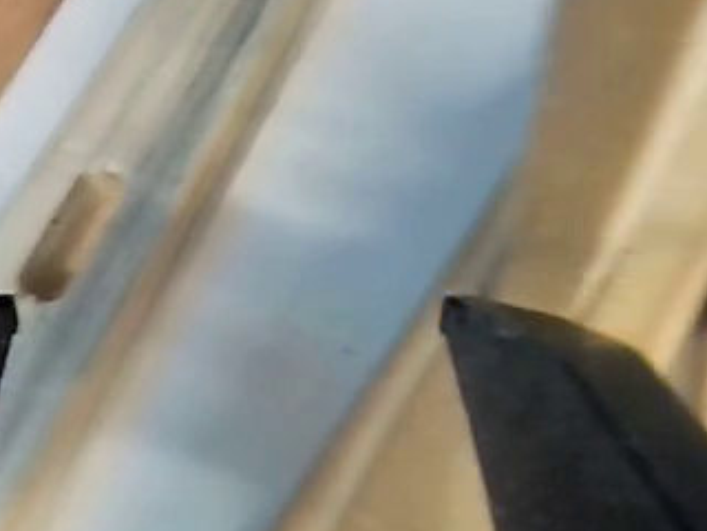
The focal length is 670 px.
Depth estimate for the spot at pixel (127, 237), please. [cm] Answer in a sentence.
The spot at pixel (127, 237) is at a depth of 13.5 cm.

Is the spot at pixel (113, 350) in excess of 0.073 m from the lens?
Yes.

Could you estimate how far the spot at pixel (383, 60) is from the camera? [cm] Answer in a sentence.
The camera sees the spot at pixel (383, 60) at a depth of 16.0 cm.

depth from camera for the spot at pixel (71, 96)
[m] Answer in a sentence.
The distance from the camera to the spot at pixel (71, 96) is 0.160 m.

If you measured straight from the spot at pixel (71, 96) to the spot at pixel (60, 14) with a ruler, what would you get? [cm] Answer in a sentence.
Between the spot at pixel (71, 96) and the spot at pixel (60, 14), the distance is 3.0 cm.

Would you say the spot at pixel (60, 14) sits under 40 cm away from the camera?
Yes.

